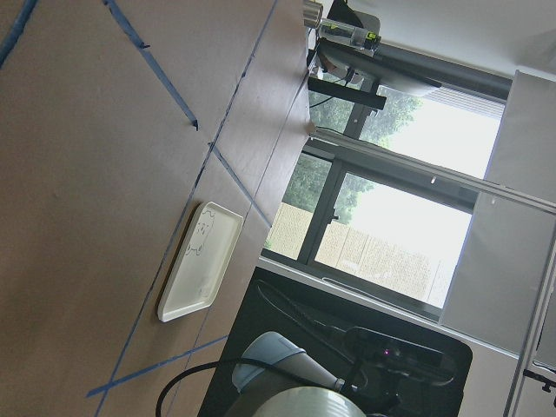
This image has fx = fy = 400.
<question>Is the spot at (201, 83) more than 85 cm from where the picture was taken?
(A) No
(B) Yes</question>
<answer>(A) No</answer>
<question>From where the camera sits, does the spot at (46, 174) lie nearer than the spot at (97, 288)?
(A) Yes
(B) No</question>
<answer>(A) Yes</answer>
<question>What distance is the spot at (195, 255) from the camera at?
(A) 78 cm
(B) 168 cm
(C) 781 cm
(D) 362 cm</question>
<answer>(A) 78 cm</answer>
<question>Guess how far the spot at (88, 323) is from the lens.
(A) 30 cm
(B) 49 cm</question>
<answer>(B) 49 cm</answer>
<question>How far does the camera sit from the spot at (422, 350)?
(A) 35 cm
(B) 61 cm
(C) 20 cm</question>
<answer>(A) 35 cm</answer>
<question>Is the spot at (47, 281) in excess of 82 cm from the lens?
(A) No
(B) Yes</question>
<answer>(A) No</answer>
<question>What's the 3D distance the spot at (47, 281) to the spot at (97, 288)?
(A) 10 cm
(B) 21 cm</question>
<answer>(A) 10 cm</answer>
